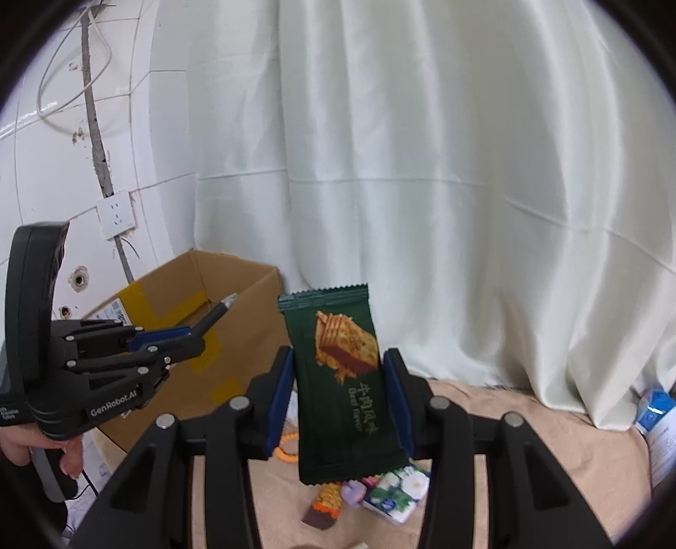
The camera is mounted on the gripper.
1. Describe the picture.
A black gripper holds up a packet above a cloth-covered surface with small items on it, with a cardboard box, another gripper and a pale curtain behind.
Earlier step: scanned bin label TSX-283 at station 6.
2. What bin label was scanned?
Bin label TSX-283
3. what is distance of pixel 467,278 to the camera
32.2 centimetres
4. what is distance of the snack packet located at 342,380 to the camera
10.6 centimetres
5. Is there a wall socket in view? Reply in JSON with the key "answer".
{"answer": "yes"}
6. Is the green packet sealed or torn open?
The green packet looks sealed.
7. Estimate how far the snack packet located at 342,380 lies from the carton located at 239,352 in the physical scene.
25.6 centimetres
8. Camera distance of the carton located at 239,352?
32.0 centimetres
